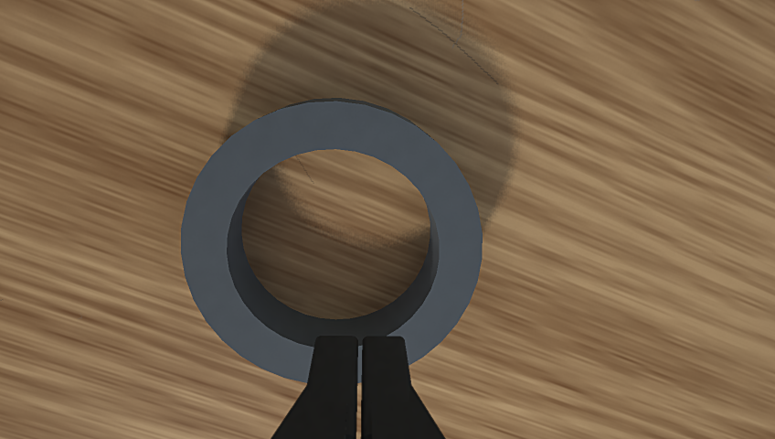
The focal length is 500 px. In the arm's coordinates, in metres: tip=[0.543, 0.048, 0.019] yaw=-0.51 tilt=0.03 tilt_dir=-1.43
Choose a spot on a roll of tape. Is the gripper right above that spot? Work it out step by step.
Roll of tape: pixel (287, 327)
Going straight down, the gripper lands at: (358, 235)
Error right in the image ≈ -0.026 m
Error up in the image ≈ -0.033 m
Image right, in the arm's axes = (cos(yaw), sin(yaw)) = (cos(-0.51), sin(-0.51)) = (0.873, -0.488)
Image up, in the arm's axes = (-sin(yaw), cos(yaw)) = (0.488, 0.873)
Move = error right × image right + error up × image up = -0.026 × (0.873, -0.488) + (-0.033) × (0.488, 0.873) = (-0.039, -0.016) m
New position = tip + move = (0.543, 0.048) + (-0.039, -0.016) = (0.504, 0.032) m
Length of the move = √((-0.039)² + (-0.016)²) = 0.042 m
Lined up (within 0.02 m)? 0.042 ≥ 0.02, so no
